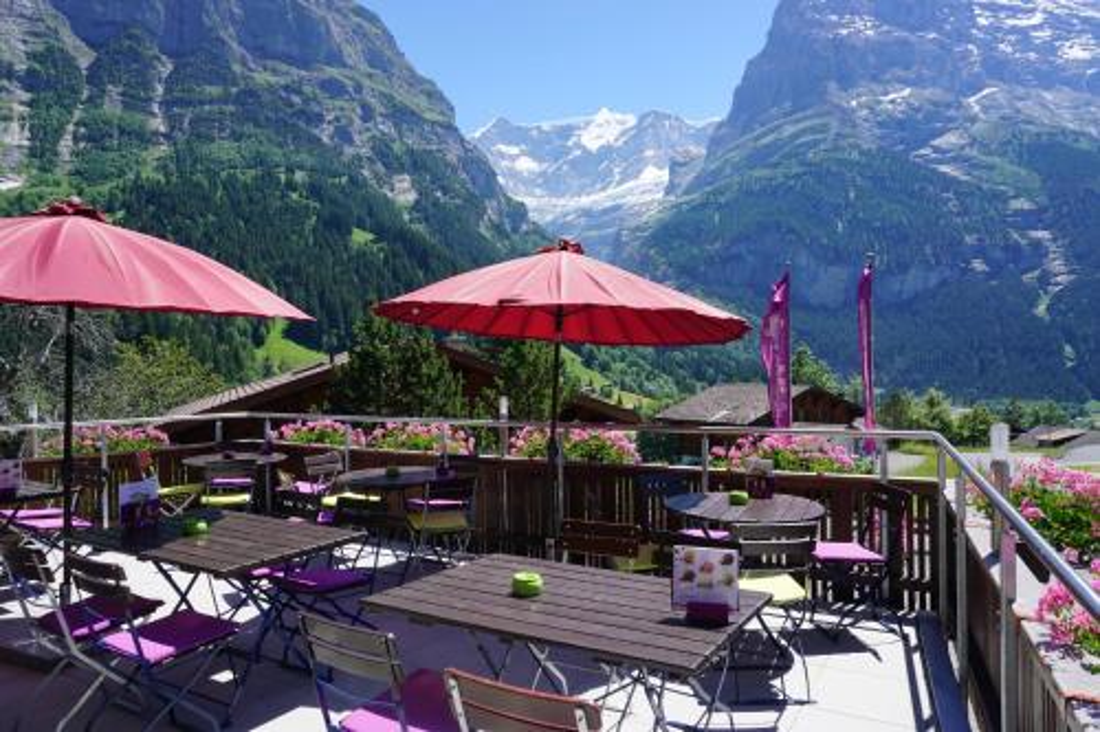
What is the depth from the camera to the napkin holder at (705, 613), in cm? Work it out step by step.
Opposite edges: (685, 613), (729, 616)
True size parallel to the image plane ≈ 16.7 cm
Apparent size = sqrt((729 - 685)^2 + (616 - 613)^2) = 44 px
Focal length ≈ 960 px
Depth = focal length * true size / apparent size = 960 * 16.7 / 44 = 364.4 cm
